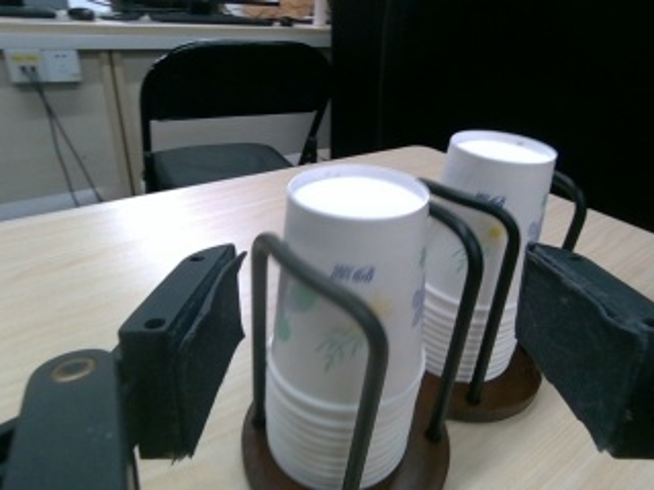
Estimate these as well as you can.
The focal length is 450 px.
1. please estimate depth for the spot at pixel (x=58, y=29)
1217 millimeters
2. Camera-to-spot at pixel (x=268, y=197) range?
511 millimeters
3. Please report the distance between the lens and the spot at pixel (x=48, y=319).
310 millimeters
4. What's the spatial distance between the spot at pixel (x=268, y=197) and the spot at pixel (x=197, y=125)?
1152 millimeters
5. Give the depth of the spot at pixel (x=401, y=201) relative to the camera.
160 millimeters
6. Estimate the distance from the camera to the spot at pixel (x=113, y=80).
1356 millimeters
7. I'd like the distance from the camera to the spot at pixel (x=319, y=203).
156 millimeters
